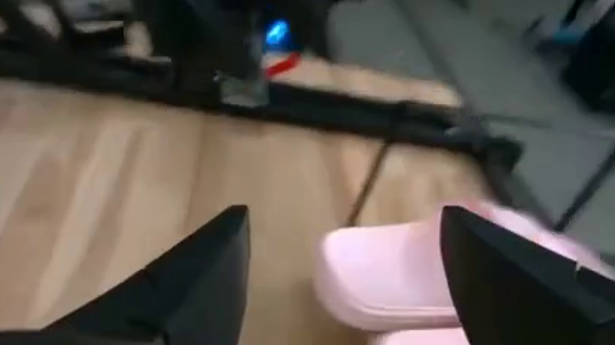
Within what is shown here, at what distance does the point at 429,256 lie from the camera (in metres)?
0.372

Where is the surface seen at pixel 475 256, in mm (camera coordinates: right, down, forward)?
(31, 15, 90)

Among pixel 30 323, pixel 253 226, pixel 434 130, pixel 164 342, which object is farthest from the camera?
pixel 434 130

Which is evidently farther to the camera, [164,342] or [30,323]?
[30,323]

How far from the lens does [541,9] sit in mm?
4279

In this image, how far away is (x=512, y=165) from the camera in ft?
2.087

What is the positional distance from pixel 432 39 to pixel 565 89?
0.993 meters

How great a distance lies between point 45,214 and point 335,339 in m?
0.253

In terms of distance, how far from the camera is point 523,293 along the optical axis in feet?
0.247

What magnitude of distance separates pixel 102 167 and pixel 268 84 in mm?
240

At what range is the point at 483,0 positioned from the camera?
4.470 metres

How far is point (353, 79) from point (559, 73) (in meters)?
3.414

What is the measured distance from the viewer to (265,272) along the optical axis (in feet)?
1.349

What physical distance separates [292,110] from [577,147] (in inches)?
104.64

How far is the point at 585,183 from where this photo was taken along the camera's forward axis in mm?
2457

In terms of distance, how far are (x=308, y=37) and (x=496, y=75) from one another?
11.146ft

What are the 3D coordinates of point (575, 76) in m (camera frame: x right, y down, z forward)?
(1.861, -0.666, 3.305)

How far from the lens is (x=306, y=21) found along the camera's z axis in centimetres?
24.0

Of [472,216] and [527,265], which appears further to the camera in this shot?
[472,216]

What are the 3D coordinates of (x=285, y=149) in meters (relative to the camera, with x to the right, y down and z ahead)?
(-0.025, -0.027, 0.549)

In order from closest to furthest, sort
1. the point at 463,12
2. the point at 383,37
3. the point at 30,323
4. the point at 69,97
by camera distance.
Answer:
the point at 30,323
the point at 69,97
the point at 383,37
the point at 463,12

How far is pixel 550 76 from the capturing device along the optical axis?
3504mm
